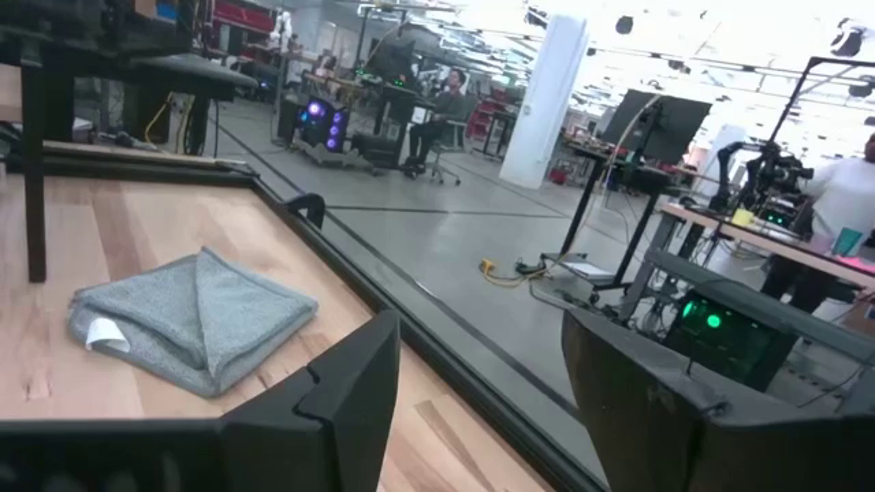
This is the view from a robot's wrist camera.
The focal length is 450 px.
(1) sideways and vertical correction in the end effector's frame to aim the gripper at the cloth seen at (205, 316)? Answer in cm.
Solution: 20.5 cm left / 12.6 cm down
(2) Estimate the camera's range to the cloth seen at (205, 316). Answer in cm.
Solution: approx. 36.7 cm
